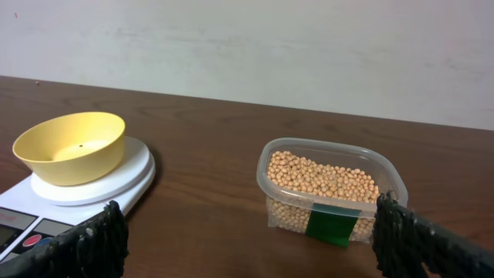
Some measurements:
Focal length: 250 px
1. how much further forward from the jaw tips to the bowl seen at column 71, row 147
Approx. 225 mm
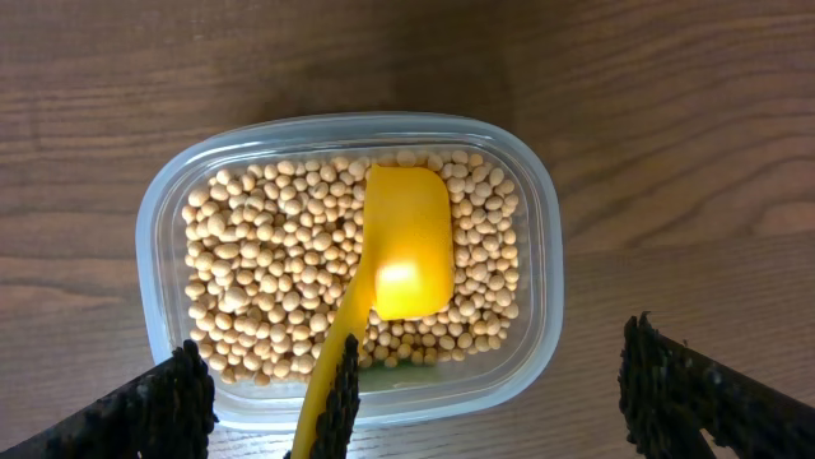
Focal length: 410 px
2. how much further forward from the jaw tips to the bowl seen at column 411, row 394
Approx. 54 mm
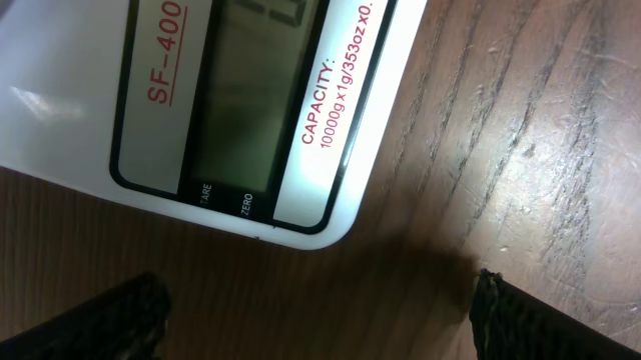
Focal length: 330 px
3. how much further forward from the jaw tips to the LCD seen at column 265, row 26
Approx. 9 mm
